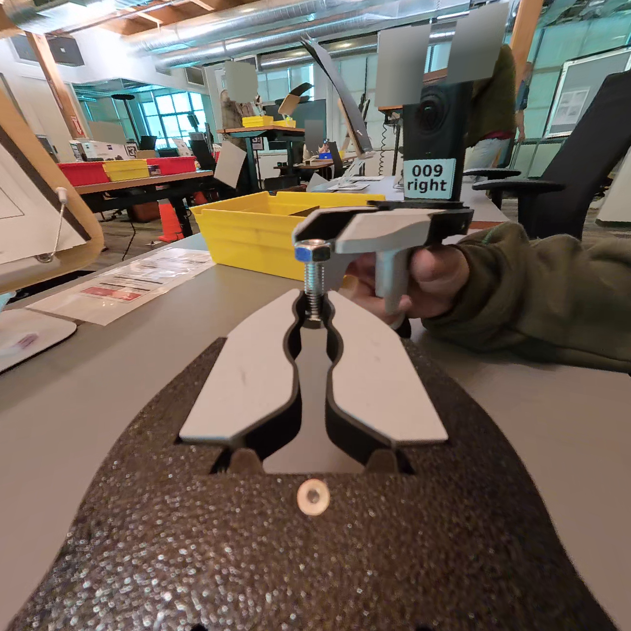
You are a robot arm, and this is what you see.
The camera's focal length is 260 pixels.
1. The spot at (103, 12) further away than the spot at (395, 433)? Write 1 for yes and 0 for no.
1
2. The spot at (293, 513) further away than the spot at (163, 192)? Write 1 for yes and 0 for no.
0
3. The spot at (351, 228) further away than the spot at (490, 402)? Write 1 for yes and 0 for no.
0
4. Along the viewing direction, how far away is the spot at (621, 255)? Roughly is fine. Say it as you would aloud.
twenty-four centimetres
